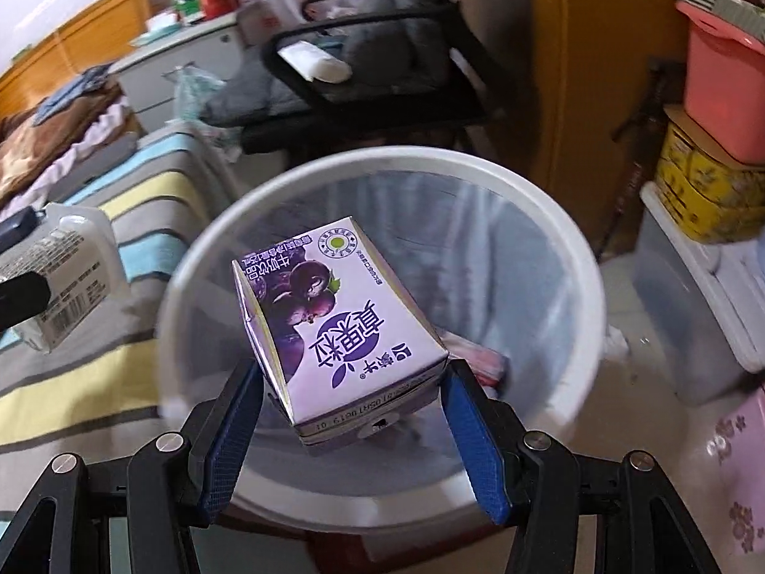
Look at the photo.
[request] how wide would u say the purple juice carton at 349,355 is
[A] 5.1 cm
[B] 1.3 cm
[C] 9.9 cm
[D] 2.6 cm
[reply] A
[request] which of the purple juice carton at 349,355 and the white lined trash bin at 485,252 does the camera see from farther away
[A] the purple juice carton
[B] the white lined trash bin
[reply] B
